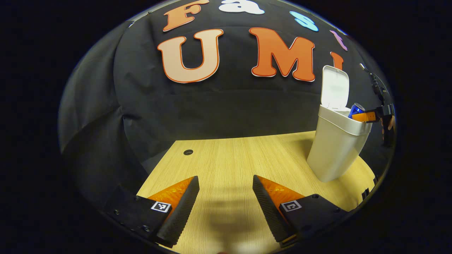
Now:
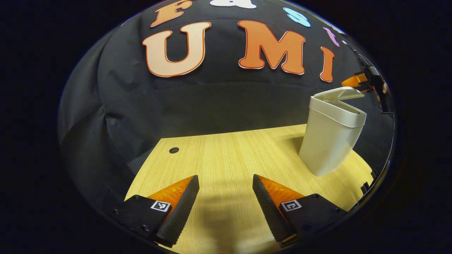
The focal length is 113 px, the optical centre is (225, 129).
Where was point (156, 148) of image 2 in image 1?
[171, 149]
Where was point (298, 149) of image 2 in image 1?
[306, 155]
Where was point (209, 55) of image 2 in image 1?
[223, 62]
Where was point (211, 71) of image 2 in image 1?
[225, 78]
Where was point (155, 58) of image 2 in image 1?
[171, 64]
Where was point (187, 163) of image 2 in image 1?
[200, 164]
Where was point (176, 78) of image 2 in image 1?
[192, 85]
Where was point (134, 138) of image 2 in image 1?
[150, 139]
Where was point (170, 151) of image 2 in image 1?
[184, 152]
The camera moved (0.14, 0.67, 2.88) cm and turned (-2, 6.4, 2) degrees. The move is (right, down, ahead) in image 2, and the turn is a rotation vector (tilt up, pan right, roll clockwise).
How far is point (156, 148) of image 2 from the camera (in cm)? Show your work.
Match in image 1: (171, 149)
Lens distortion: too large to triangulate
Depth by eye ≈ 54.1 cm
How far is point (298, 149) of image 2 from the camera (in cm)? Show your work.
Match in image 1: (306, 155)
Lens distortion: too large to triangulate
Depth by eye ≈ 46.6 cm
